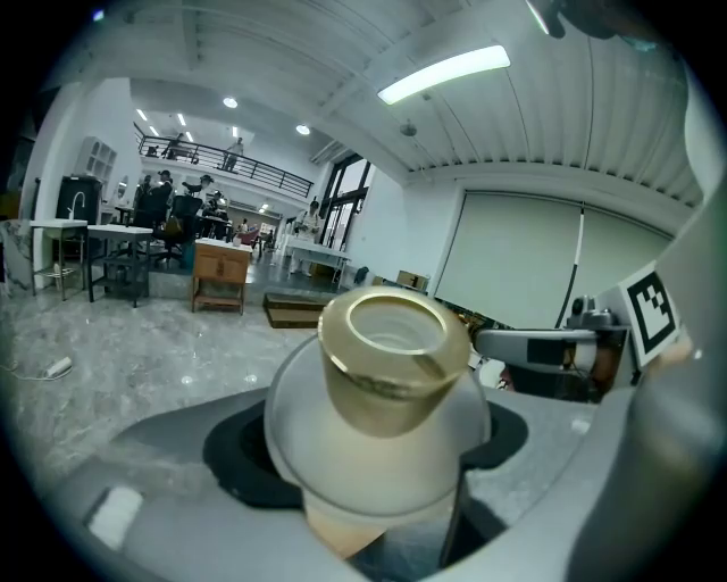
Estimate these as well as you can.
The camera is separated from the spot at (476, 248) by seven feet.
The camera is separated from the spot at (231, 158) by fourteen feet.
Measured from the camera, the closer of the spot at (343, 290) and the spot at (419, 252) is the spot at (419, 252).
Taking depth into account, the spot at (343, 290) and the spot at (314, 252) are three feet apart.
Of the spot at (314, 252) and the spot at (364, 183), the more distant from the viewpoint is the spot at (364, 183).
